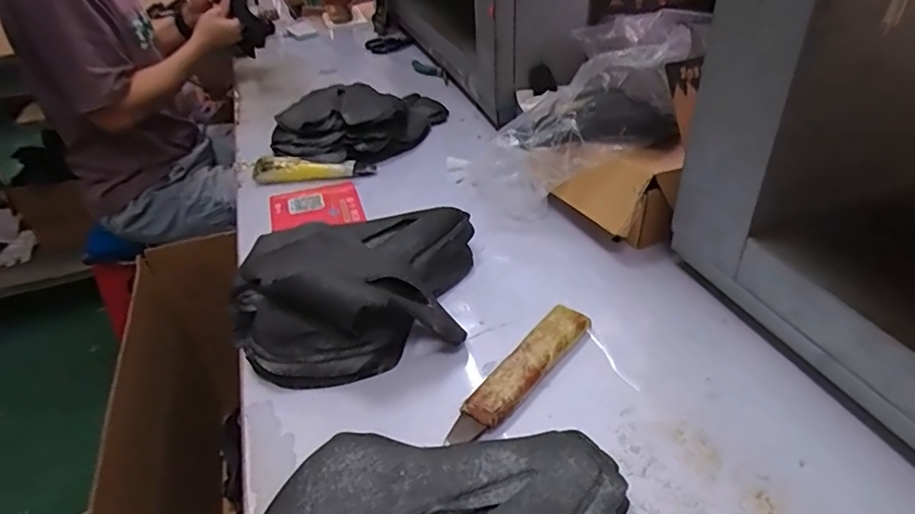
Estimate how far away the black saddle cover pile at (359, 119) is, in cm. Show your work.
Opposite edges: (274, 117), (448, 117)
Actual span ≈ 28.9 cm
Apparent span = 448 - 274 = 174 px
Focal length ≈ 550 px
Distance = focal length × actual span / apparent span = 550 × 28.9 / 174 = 91.4 cm
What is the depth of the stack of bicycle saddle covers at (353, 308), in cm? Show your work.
Opposite edges: (232, 292), (474, 263)
Actual span ≈ 24.5 cm
Apparent span = √((474 - 232)² + (292 - 263)²) = 244 px
Distance = focal length × actual span / apparent span = 550 × 24.5 / 244 = 55.2 cm
